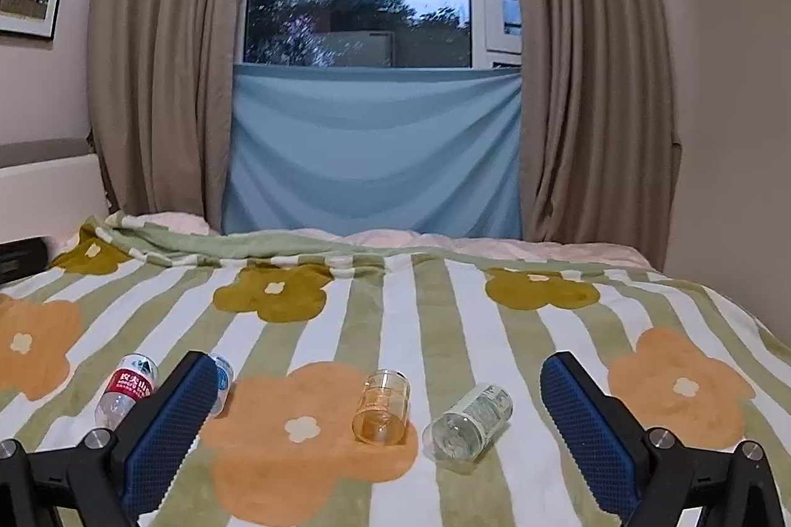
(1) Width of the amber cup please.
A) 5 centimetres
B) 9 centimetres
Solution: A
(2) What's the depth to the amber cup?
A) 161 centimetres
B) 39 centimetres
C) 19 centimetres
D) 79 centimetres
Solution: B
